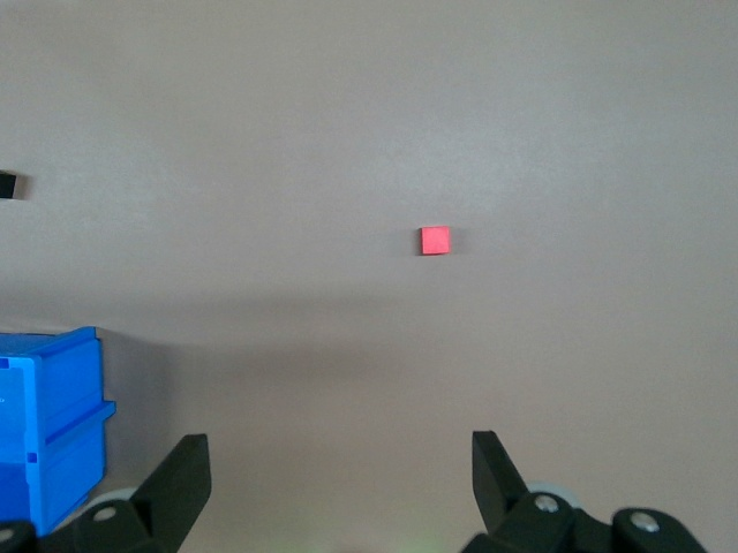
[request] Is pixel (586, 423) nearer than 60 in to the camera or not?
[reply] Yes.
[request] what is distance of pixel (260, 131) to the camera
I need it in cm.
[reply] 61.9 cm.
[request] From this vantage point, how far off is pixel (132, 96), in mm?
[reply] 623 mm.
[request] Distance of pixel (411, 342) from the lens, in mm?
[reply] 644 mm.
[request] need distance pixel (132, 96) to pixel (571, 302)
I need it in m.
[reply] 0.682 m.
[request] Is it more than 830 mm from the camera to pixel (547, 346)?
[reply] No.
